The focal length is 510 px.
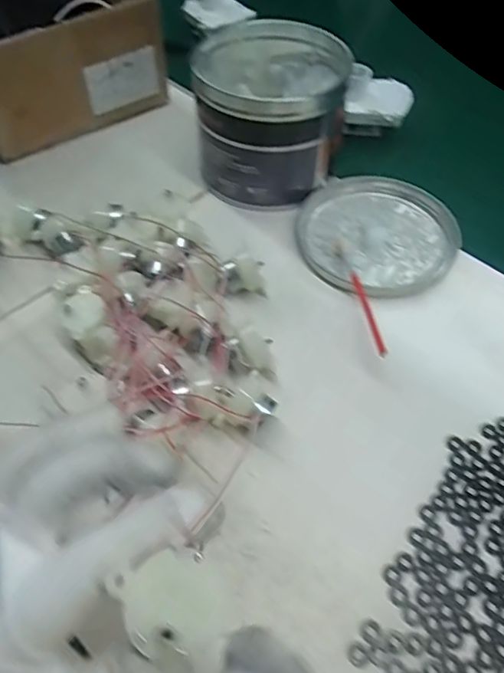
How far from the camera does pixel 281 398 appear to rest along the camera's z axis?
1.114 feet

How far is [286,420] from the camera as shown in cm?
33.3

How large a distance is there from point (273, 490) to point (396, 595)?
0.085m

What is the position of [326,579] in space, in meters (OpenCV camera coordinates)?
(0.041, 0.132, 0.279)

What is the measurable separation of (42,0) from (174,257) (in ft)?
1.340

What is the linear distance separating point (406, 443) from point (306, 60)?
348mm

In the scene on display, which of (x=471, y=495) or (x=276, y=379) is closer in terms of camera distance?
(x=471, y=495)

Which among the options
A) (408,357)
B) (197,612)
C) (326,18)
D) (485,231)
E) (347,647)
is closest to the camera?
(197,612)

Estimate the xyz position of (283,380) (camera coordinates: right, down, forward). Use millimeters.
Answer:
(22, 30, 347)

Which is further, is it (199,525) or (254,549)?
(254,549)

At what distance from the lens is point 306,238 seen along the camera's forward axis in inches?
17.02

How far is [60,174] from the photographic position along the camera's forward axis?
1.656 ft

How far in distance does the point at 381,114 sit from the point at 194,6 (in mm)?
299

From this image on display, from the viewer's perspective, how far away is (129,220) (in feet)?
1.340

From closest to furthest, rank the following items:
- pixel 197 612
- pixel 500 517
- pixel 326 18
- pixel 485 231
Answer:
pixel 197 612 < pixel 500 517 < pixel 485 231 < pixel 326 18

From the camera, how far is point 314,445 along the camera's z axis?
1.070 ft

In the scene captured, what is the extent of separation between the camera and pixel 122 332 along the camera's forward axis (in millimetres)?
326

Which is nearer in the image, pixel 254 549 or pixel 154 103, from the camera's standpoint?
pixel 254 549

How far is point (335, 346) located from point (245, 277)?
84 mm

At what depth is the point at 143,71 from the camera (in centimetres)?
50.3

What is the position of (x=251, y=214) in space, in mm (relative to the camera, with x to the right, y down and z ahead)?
(0, -107, 449)

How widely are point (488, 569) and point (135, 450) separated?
0.693ft

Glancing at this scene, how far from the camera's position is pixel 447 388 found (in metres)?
0.351
